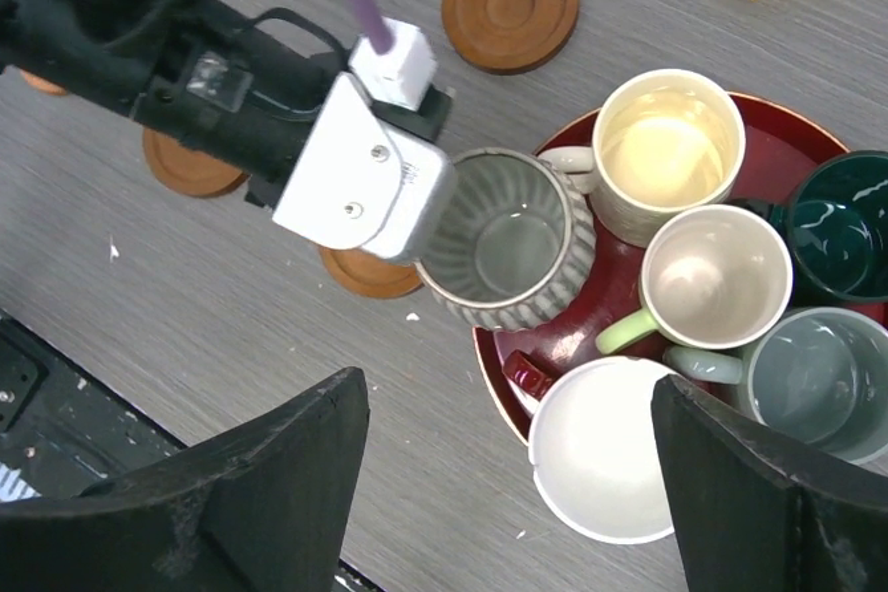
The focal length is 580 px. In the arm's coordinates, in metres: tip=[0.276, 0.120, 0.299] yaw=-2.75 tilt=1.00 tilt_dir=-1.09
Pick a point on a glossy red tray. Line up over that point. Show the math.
Glossy red tray: at (790, 145)
Where the gripper would land: (557, 385)
Error right in the image ≈ 0.167 m
Error up in the image ≈ 0.173 m
Image right, in the arm's axes = (cos(yaw), sin(yaw)) = (cos(-2.75), sin(-2.75)) = (-0.924, -0.382)
Image up, in the arm's axes = (-sin(yaw), cos(yaw)) = (0.382, -0.924)
Move = error right × image right + error up × image up = 0.167 × (-0.924, -0.382) + 0.173 × (0.382, -0.924) = (-0.088, -0.224) m
Target = tip + move = (0.276, 0.120) + (-0.088, -0.224) = (0.188, -0.104) m
Distance to move = √((-0.088)² + (-0.224)²) = 0.241 m
Lined up to begin with (within 0.02 m)? 0.241 ≥ 0.02, so no
